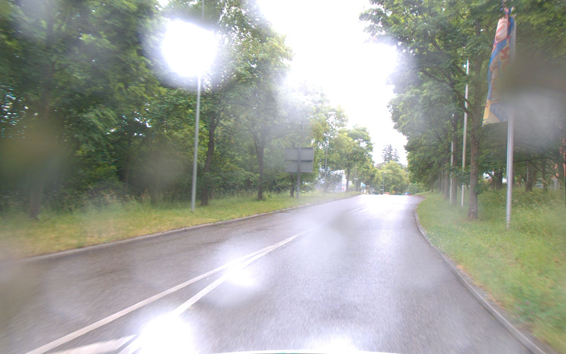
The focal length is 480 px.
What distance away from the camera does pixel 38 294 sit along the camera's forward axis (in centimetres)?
611

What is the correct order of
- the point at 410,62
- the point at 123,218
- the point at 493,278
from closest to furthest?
the point at 493,278 < the point at 123,218 < the point at 410,62

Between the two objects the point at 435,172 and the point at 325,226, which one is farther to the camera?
the point at 435,172

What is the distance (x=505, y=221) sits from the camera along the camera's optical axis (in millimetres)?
12176

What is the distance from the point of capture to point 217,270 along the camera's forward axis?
7940 mm

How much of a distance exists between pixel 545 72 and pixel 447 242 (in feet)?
21.7

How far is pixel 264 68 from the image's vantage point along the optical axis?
21.8 m

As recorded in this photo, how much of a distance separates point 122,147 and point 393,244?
65.8 feet

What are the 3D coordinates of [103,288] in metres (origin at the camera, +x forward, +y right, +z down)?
(6.50, -2.51, 1.49)

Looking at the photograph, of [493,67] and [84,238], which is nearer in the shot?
[84,238]

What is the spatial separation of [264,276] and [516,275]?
12.1 ft

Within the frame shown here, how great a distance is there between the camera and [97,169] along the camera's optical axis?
27358mm

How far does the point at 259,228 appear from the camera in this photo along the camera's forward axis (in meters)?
15.9

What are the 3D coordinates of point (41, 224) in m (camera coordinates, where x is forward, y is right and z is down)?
(11.79, -6.11, 1.20)

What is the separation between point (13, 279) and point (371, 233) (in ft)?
32.5

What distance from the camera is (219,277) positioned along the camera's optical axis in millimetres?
7257

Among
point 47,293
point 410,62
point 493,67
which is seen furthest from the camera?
point 410,62

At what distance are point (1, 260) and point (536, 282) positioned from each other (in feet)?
26.7

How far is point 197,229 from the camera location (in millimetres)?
15121

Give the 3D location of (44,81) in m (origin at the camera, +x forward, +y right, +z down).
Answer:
(11.18, -5.71, -2.06)

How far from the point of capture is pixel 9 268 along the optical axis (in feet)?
25.9

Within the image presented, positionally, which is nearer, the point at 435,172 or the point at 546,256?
the point at 546,256

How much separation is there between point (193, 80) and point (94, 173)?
10.8 m
